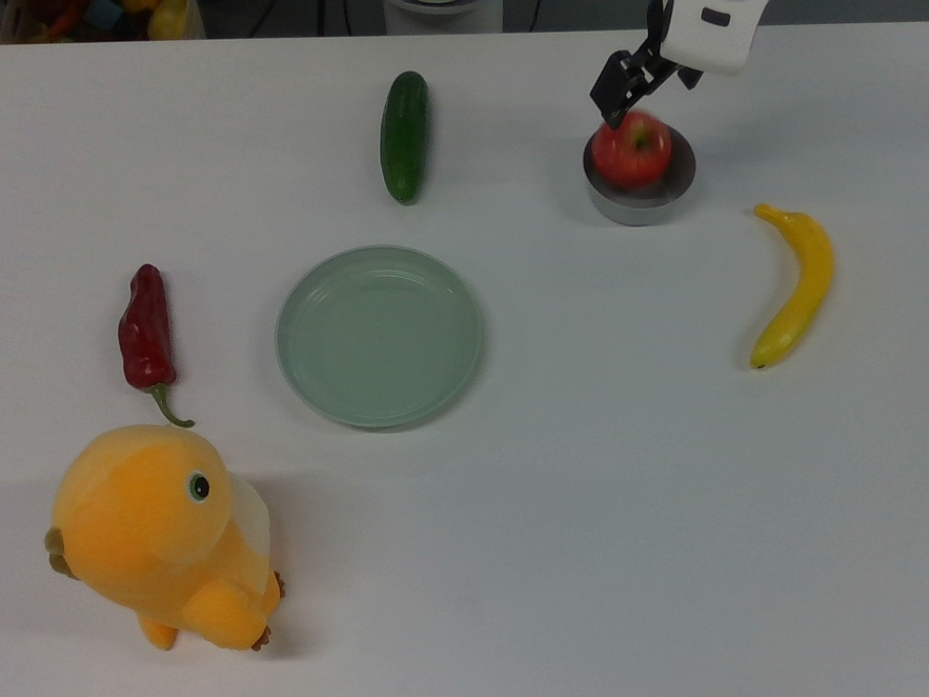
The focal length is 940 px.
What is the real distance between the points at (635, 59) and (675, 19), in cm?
10.3
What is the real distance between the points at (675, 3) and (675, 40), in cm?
2.7
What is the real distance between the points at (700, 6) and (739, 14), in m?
0.030
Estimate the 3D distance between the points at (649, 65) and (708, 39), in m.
0.112
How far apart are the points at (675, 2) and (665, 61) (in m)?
0.116
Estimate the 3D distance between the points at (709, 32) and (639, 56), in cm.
11.1
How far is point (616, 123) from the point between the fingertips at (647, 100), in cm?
4.9
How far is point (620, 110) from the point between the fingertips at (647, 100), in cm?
5.7
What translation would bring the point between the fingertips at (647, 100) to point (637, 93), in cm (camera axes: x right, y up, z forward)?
-1.9, -1.4, -6.9
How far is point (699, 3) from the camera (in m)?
0.691
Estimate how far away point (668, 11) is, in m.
0.707
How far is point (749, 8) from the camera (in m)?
0.694
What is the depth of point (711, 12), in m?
0.691
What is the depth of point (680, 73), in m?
0.909
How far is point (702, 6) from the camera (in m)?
0.692
